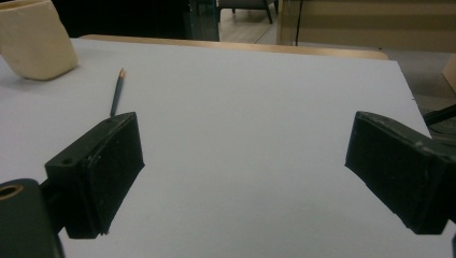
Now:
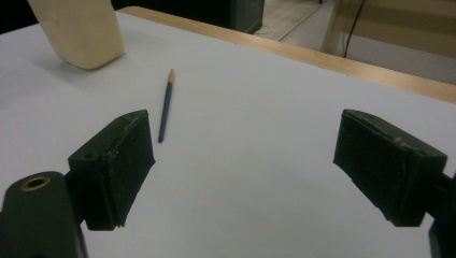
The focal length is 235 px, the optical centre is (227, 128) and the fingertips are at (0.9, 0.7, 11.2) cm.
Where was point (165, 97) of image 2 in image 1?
[115, 92]
